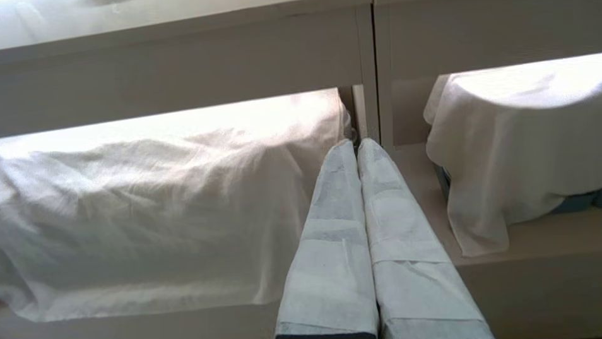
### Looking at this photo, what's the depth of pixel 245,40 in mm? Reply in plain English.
Maybe 425 millimeters.

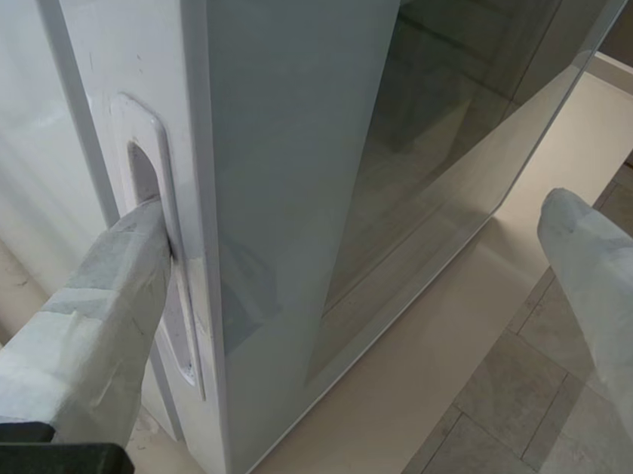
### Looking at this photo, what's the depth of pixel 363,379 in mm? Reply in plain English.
Maybe 399 millimeters.

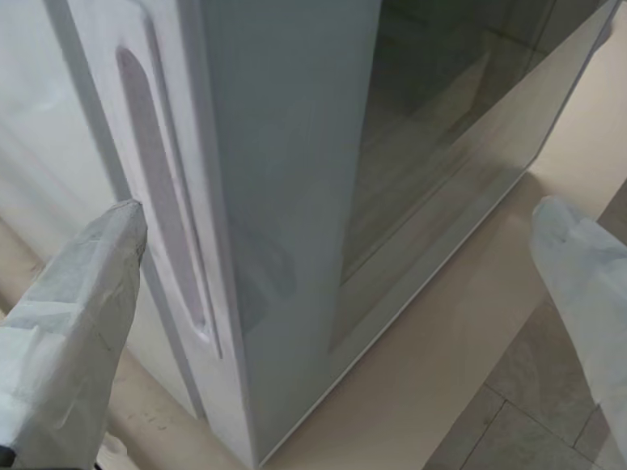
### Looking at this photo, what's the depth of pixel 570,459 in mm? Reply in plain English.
Maybe 1251 millimeters.

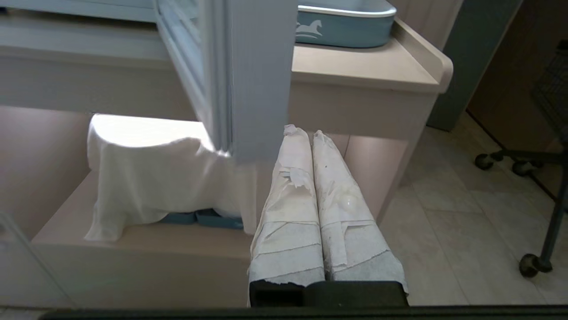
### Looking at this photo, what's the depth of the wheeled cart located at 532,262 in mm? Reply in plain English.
Maybe 1194 millimeters.

